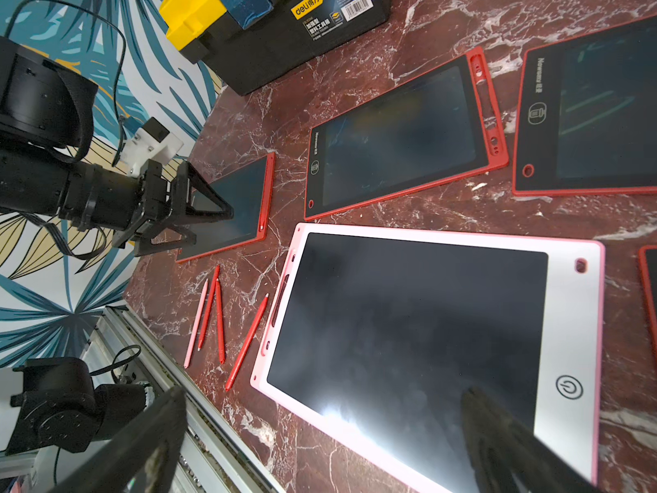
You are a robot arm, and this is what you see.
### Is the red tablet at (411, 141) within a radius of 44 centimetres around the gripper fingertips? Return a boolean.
True

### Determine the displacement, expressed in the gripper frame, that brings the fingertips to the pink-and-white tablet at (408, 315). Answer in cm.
7.6 centimetres right / 7.5 centimetres down / 13.0 centimetres forward.

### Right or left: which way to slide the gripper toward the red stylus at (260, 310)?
Left.

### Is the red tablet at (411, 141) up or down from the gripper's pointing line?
Up.

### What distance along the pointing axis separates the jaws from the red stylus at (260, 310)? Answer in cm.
Approximately 21.1 centimetres.

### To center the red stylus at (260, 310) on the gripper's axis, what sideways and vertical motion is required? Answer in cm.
7.7 centimetres left / 13.8 centimetres down.

